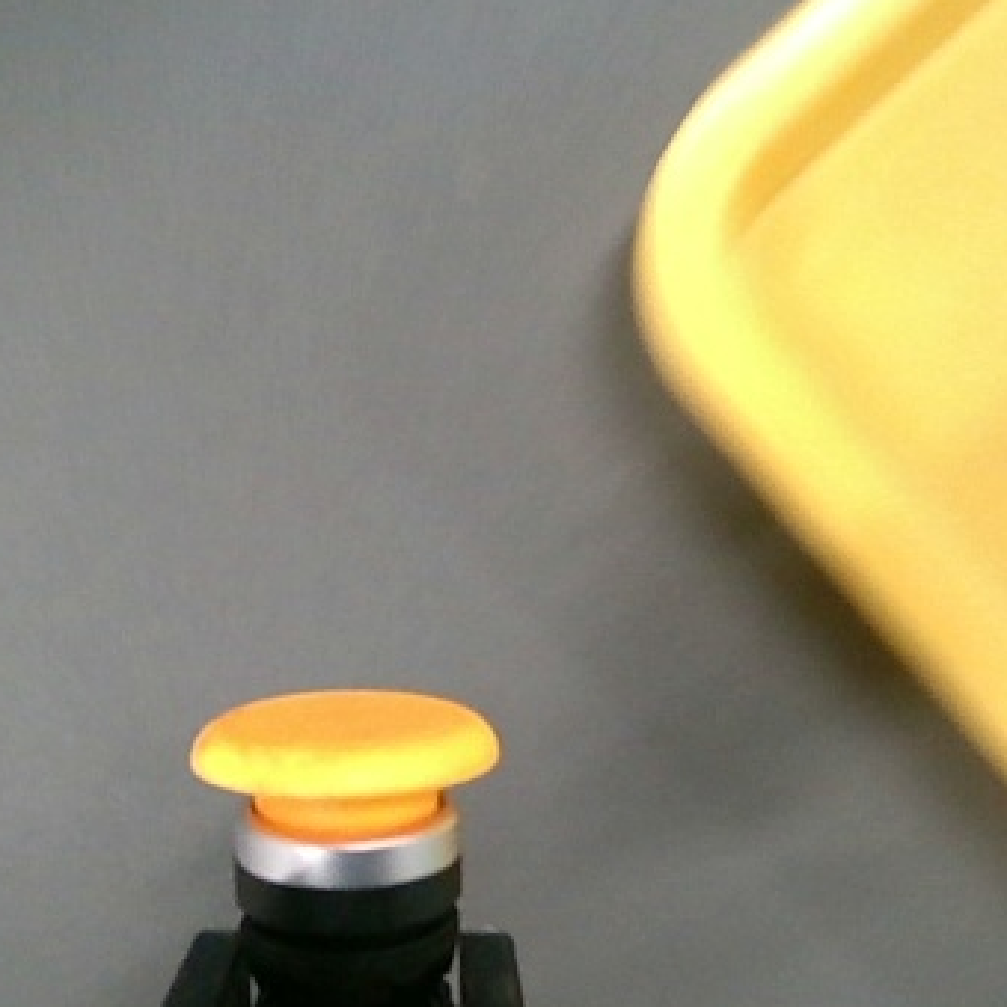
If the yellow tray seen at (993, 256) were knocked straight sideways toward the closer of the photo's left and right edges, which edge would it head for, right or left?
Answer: right
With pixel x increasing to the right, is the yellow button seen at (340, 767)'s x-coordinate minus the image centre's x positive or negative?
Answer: negative
